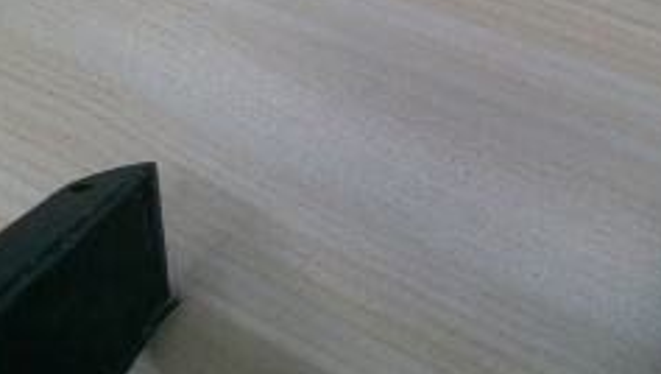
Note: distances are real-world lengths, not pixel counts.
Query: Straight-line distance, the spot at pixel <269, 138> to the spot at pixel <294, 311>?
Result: About 0.032 metres.
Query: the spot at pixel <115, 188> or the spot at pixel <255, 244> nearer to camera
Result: The spot at pixel <115, 188>.
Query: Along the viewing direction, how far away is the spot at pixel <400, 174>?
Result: About 0.108 metres.
